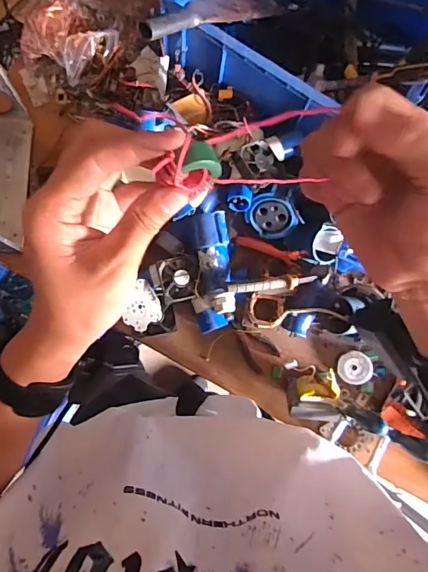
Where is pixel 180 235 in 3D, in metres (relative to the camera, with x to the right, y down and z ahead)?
(-0.069, -0.101, 0.852)

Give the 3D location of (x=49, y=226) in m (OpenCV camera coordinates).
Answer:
(-0.083, -0.030, 0.208)

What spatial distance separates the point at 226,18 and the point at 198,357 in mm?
641

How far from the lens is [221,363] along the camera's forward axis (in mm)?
864

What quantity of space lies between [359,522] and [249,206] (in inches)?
21.76

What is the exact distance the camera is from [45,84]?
942mm

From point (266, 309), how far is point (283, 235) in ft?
0.500

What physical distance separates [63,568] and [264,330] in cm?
64.3

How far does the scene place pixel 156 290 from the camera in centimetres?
83.4

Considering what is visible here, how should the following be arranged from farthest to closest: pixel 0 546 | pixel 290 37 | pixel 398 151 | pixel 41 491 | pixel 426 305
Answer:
1. pixel 290 37
2. pixel 41 491
3. pixel 0 546
4. pixel 426 305
5. pixel 398 151

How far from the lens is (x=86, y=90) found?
36.18 inches

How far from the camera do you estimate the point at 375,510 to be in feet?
1.270

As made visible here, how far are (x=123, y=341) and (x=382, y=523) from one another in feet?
0.855

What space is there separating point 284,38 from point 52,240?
0.905m

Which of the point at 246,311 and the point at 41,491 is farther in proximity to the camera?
the point at 246,311

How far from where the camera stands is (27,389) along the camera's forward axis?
26.8 cm

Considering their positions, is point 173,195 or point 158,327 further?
point 158,327

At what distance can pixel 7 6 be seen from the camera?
1239 mm

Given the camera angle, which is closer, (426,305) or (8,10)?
(426,305)

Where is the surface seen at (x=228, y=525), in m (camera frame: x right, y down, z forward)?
(0.010, 0.181, 0.330)

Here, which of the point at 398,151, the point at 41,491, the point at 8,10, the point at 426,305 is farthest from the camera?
the point at 8,10

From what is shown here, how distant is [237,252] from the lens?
0.882 meters

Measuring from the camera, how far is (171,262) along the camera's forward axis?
0.828 m
